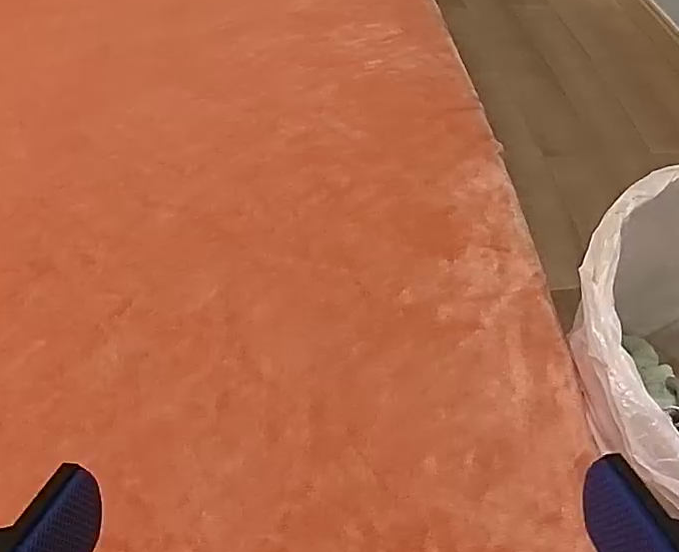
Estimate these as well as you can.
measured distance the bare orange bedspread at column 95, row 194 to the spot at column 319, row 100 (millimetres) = 177
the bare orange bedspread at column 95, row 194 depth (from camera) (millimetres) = 405
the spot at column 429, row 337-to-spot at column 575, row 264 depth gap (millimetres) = 636
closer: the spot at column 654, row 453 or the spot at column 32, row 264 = spot at column 654, row 453
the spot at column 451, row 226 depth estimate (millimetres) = 368
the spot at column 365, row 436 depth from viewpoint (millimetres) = 286
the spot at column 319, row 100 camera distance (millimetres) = 447
